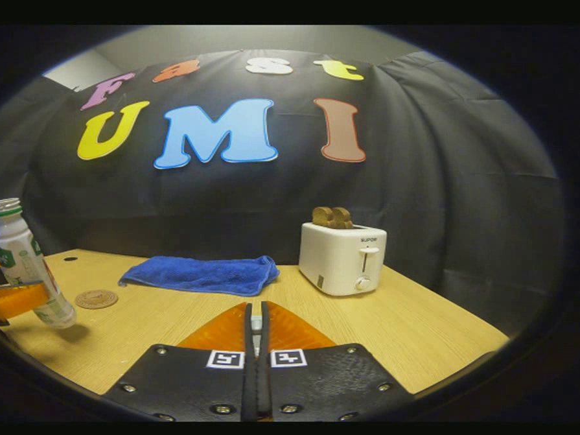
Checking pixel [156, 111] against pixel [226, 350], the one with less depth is pixel [226, 350].
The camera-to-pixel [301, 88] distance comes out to 0.609 m.
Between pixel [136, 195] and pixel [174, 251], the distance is 0.234 m.
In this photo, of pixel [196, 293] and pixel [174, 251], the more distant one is pixel [174, 251].
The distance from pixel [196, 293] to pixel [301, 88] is 0.754 m.
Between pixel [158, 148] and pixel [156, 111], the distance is 0.174 m.
